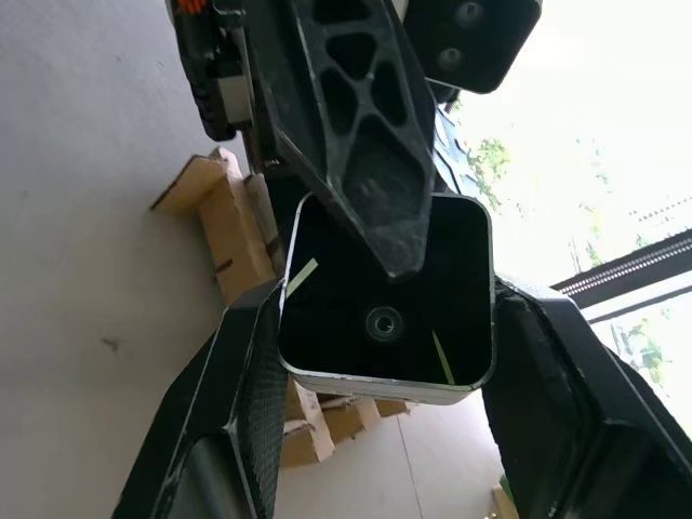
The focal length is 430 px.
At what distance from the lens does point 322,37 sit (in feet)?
0.226

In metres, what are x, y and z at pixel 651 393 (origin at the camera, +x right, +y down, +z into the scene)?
(0.044, 0.019, 0.061)

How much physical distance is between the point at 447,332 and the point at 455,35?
0.086m

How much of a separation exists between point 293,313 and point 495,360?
41 millimetres

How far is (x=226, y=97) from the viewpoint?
12.7 cm

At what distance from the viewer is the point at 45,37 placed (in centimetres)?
24.2

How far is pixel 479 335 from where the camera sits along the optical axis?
0.082 meters

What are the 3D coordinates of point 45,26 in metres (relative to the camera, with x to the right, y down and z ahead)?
(-0.172, -0.137, 0.245)

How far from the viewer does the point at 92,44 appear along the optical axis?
26.0 centimetres

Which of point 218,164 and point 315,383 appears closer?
point 315,383

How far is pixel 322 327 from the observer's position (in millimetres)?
85

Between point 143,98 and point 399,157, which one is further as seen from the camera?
point 143,98

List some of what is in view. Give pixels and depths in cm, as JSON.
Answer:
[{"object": "cardboard divider tray", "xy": [233, 233], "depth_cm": 23.5}]

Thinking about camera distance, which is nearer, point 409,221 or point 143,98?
point 409,221

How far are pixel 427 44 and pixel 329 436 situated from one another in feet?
0.628

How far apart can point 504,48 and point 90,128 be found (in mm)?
222

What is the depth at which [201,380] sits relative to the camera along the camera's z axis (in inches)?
2.57

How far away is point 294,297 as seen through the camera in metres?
0.088
